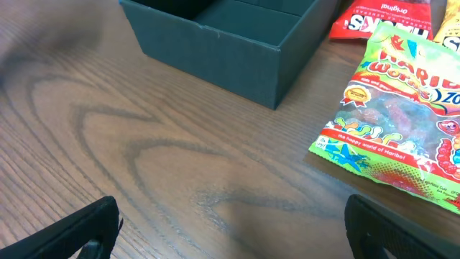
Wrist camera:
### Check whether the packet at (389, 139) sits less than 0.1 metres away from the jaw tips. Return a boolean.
False

